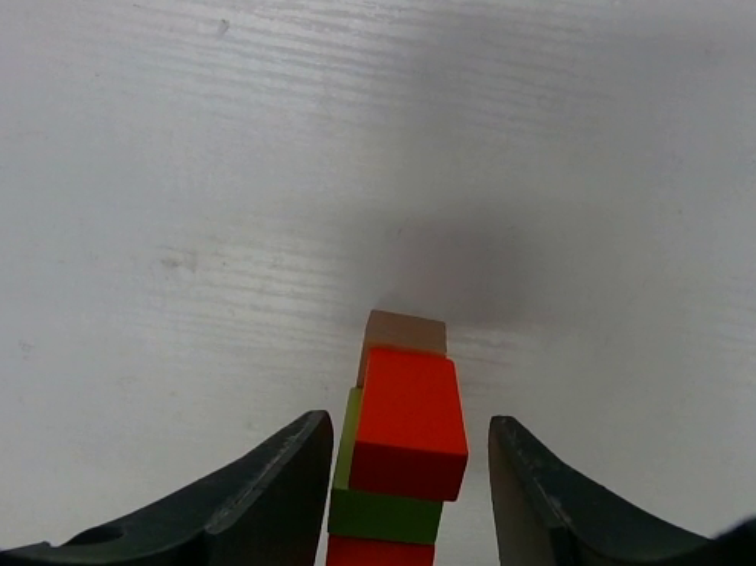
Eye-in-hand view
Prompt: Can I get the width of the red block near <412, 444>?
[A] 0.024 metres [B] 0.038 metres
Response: A

